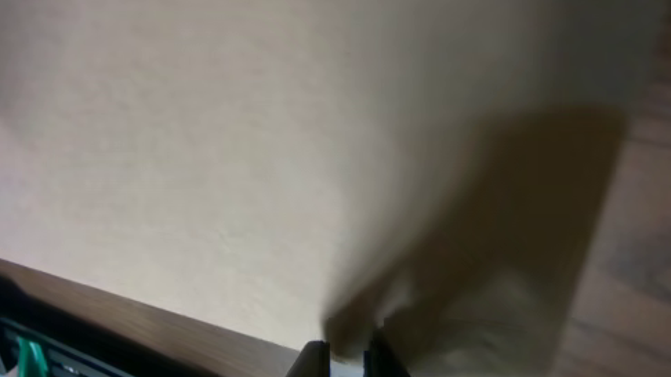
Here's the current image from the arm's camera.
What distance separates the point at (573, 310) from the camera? 0.180 m.
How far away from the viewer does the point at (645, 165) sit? 0.149 m.
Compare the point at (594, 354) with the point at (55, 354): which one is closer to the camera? The point at (594, 354).
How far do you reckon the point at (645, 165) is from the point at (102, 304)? 0.329 m.
